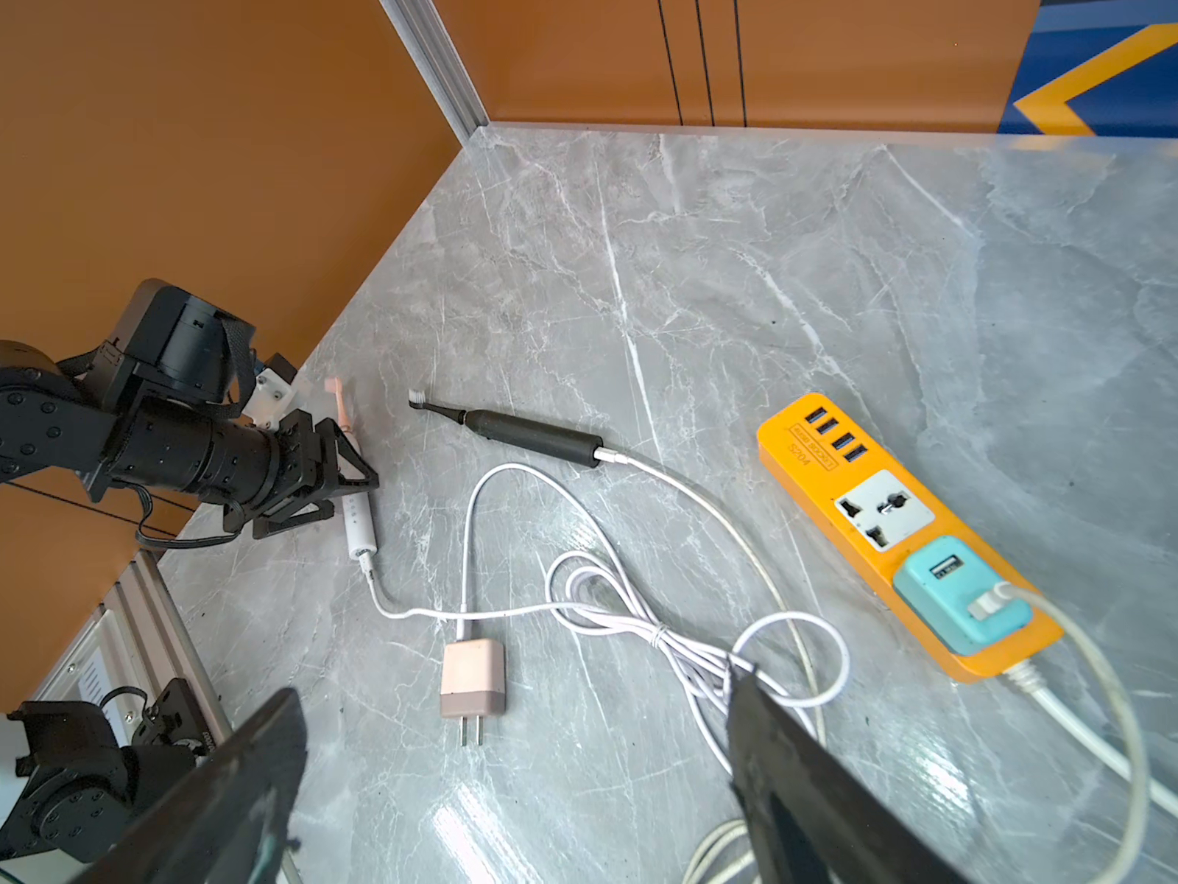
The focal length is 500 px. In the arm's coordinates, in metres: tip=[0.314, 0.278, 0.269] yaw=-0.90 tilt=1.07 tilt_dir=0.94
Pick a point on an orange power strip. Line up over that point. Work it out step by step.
Orange power strip: at (836, 471)
Spot straight below the gripper: (710, 743)
Offset right in the picture ≈ 0.100 m
Offset up in the picture ≈ 0.130 m
Picture right, in the arm's axes = (cos(yaw), sin(yaw)) = (cos(-0.90), sin(-0.90)) = (0.622, -0.783)
Picture up, in the arm's axes = (-sin(yaw), cos(yaw)) = (0.783, 0.622)
Move = offset right × picture right + offset up × picture up = 0.100 × (0.622, -0.783) + 0.130 × (0.783, 0.622) = (0.164, 0.003) m
Target = tip + move = (0.314, 0.278) + (0.164, 0.003) = (0.478, 0.281) m
Length of the move = √(0.164² + 0.003²) = 0.164 m
Lined up before the move (within 0.02 m)? 0.164 ≥ 0.02, so no
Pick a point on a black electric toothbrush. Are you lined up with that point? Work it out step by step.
Black electric toothbrush: at (526, 434)
Spot straight below the gripper: (710, 743)
Offset right in the picture ≈ -0.107 m
Offset up in the picture ≈ 0.210 m
Picture right, in the arm's axes = (cos(yaw), sin(yaw)) = (cos(-0.90), sin(-0.90)) = (0.622, -0.783)
Picture up, in the arm's axes = (-sin(yaw), cos(yaw)) = (0.783, 0.622)
Move = offset right × picture right + offset up × picture up = -0.107 × (0.622, -0.783) + 0.210 × (0.783, 0.622) = (0.098, 0.214) m
Target = tip + move = (0.314, 0.278) + (0.098, 0.214) = (0.412, 0.492) m
Length of the move = √(0.098² + 0.214²) = 0.235 m
Lined up (within 0.02 m)? 0.235 ≥ 0.02, so no
